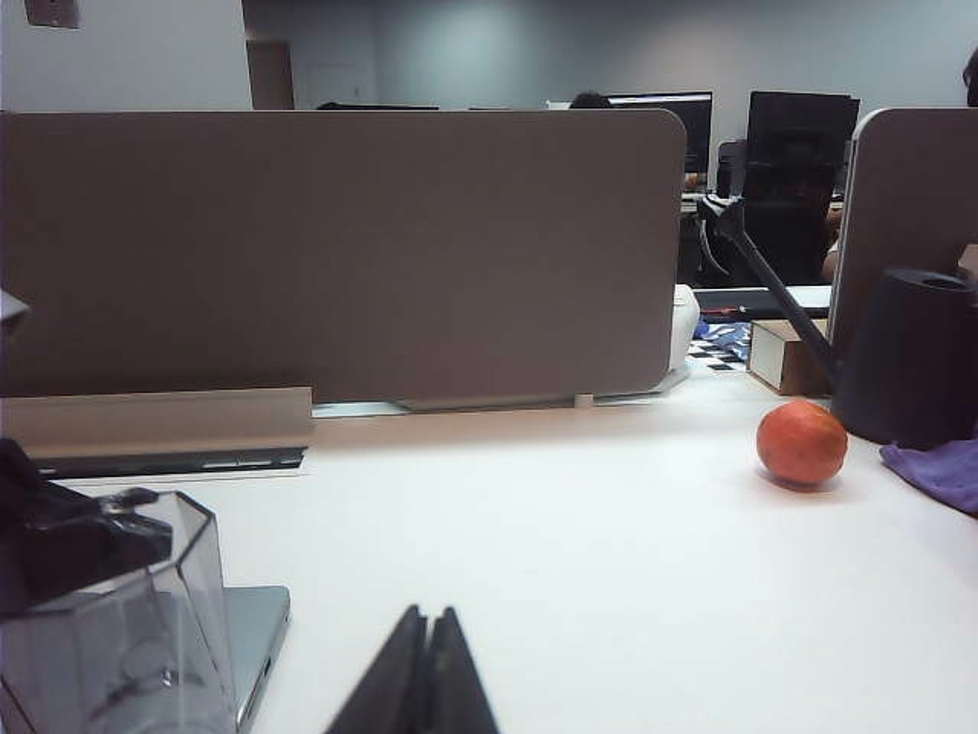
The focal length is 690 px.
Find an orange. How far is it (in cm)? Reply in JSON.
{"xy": [799, 442], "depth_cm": 62.3}
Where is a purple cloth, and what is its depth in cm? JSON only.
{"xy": [939, 467], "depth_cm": 65.7}
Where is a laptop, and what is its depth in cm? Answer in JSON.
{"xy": [257, 621], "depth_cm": 43.2}
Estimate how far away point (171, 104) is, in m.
2.20
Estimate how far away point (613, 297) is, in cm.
79.9
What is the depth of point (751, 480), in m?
0.66
